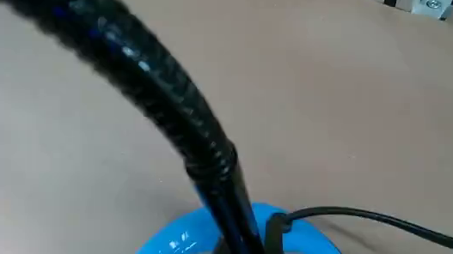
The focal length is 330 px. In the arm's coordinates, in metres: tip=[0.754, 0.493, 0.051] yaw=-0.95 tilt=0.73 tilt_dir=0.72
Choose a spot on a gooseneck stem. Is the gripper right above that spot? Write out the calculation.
Gooseneck stem: at (144, 65)
Going straight down, the gripper lands at: (255, 234)
Gap right in the picture ≈ 0.000 m
Gap up in the picture ≈ -0.007 m, ignoring height (the point only appears above the landing spot because of the viewpoint)
Picture right, in the arm's axes = (cos(yaw), sin(yaw)) = (cos(-0.95), sin(-0.95)) = (0.582, -0.813)
Picture up, in the arm's axes = (-sin(yaw), cos(yaw)) = (0.813, 0.582)
Move = gap right · picture right + gap up · picture up = 0.000 · (0.582, -0.813) + (-0.007) · (0.813, 0.582) = (-0.006, -0.004) m
Goal = tip + move = (0.754, 0.493) + (-0.006, -0.004) = (0.748, 0.489) m
Distance to move = √((-0.006)² + (-0.004)²) = 0.007 m
Lined up (within 0.02 m)? 0.007 < 0.02, so yes
